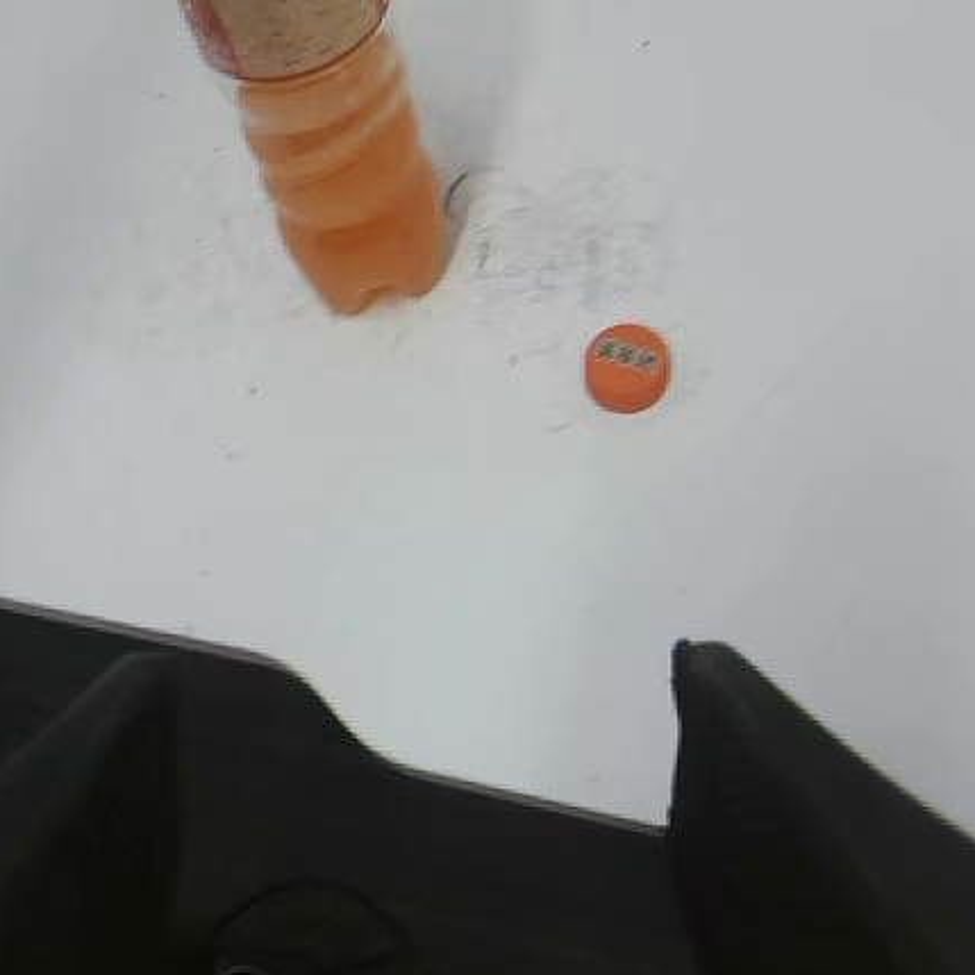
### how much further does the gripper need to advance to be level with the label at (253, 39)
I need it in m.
0.221 m

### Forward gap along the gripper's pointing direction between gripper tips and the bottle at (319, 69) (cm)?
23.2 cm

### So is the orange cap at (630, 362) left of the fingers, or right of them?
right

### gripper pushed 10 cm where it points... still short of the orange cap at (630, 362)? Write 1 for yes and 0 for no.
1

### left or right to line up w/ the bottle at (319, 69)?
left

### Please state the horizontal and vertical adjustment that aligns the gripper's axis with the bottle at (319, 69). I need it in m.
left 0.025 m and up 0.055 m

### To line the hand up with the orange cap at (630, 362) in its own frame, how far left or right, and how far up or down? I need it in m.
right 0.072 m and down 0.036 m

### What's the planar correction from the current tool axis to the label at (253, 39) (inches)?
left 1.6 in and up 2.5 in

